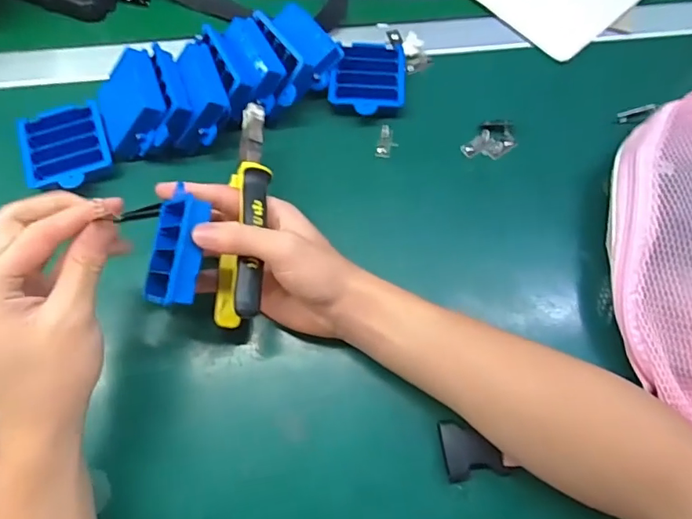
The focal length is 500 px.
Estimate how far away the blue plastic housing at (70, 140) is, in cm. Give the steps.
Edge pixels: (21, 160), (106, 137)
True span across the view ~ 7.3 cm
Span in pixels = sqrt((106 - 21)**2 + (160 - 137)**2) = 88 px
Depth = focal length * true span / span in pixels = 500 * 7.3 / 88 = 41.5 cm
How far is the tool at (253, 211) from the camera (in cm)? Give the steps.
Edge pixels: (256, 103), (234, 328)
True span across the view ~ 15.6 cm
Span in pixels = sqrt((256 - 234)**2 + (328 - 103)**2) = 226 px
Depth = focal length * true span / span in pixels = 500 * 15.6 / 226 = 34.5 cm
